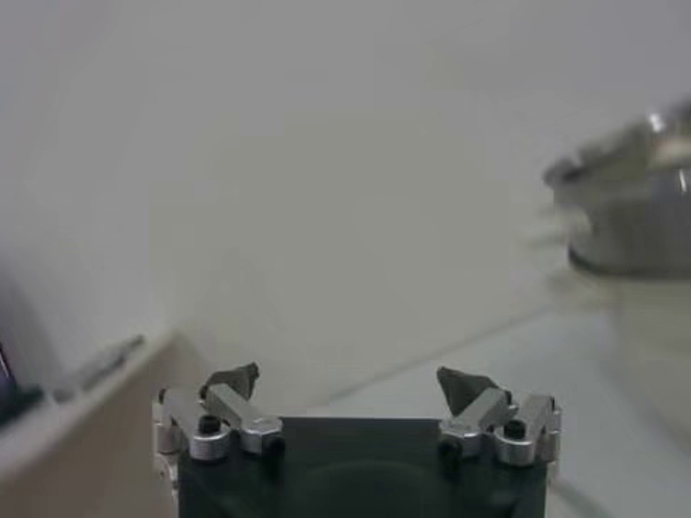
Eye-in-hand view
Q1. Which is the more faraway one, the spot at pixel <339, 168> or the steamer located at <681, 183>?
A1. I'd go with the spot at pixel <339, 168>.

